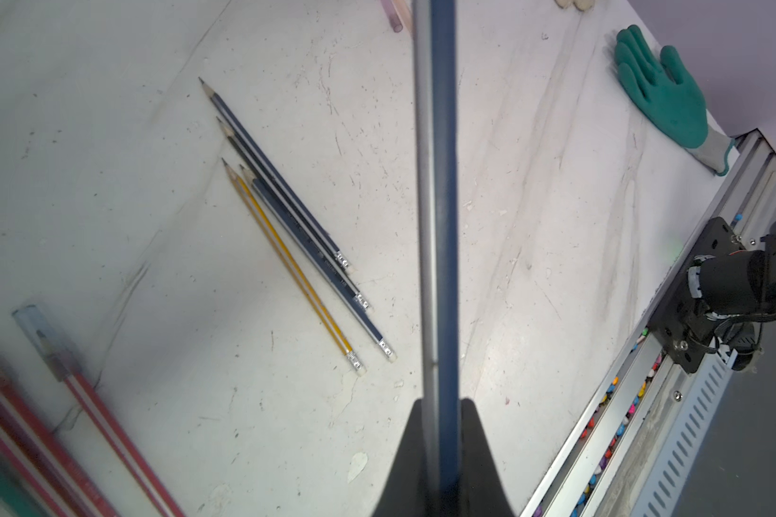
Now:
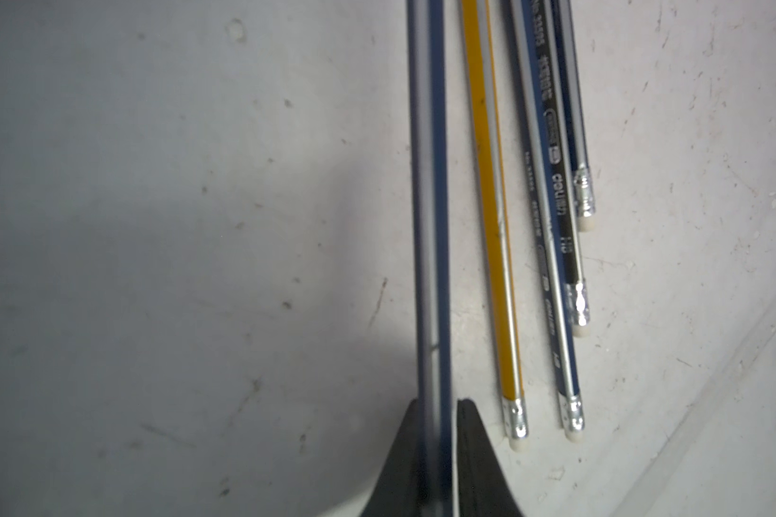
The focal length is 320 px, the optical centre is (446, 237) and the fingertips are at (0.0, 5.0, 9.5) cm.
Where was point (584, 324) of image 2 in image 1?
[368, 309]
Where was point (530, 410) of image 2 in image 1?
[366, 358]
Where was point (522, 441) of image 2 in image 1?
[363, 371]
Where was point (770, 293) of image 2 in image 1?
[497, 247]
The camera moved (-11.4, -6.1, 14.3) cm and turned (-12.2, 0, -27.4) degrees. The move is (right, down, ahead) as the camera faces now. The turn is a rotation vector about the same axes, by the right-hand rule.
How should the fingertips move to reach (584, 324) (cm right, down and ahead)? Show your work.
In image 1: (368, 309)
Lens distortion: small
With the camera's turn undone = (368, 309) rotated by (12.2, 0, 27.4) degrees = (361, 199)
Parallax in x = 361 - 584 = -223 px
Pixels from centre = 361 - 446 = -85 px
Depth = (focal length * move right - pixels from centre * move ahead) / parallax = (320 * (-11.4) - (-85) * 14.3) / (-223) = (-3648 - (-1215.5)) / (-223) = -2432.5 / (-223) = 10.9 cm
Right of the camera ~ 4.7 cm
Down from the camera ~ 2.8 cm
From the fingertips = (right, down, depth) - fingertips = (4.7, 2.8, 10.9) - (0.0, 5.0, 9.5) = (4.7, -2.2, 1.4) cm
Between the fingers? no
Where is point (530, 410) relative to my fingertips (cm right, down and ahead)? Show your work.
In image 1: (366, 358)
Lens distortion: small
With the camera's turn undone = (366, 358) rotated by (12.2, 0, 27.4) degrees = (340, 240)
Parallax in x = 340 - 530 = -190 px
Pixels from centre = 340 - 446 = -106 px
Depth = (focal length * move right - pixels from centre * move ahead) / parallax = (320 * (-11.4) - (-106) * 14.3) / (-190) = (-3648 - (-1515.8)) / (-190) = -2132.2 / (-190) = 11.2 cm
Right of the camera ~ 3.0 cm
Down from the camera ~ 5.7 cm
From the fingertips = (right, down, depth) - fingertips = (3.0, 5.7, 11.2) - (0.0, 5.0, 9.5) = (3.0, 0.7, 1.7) cm
Between the fingers? maybe
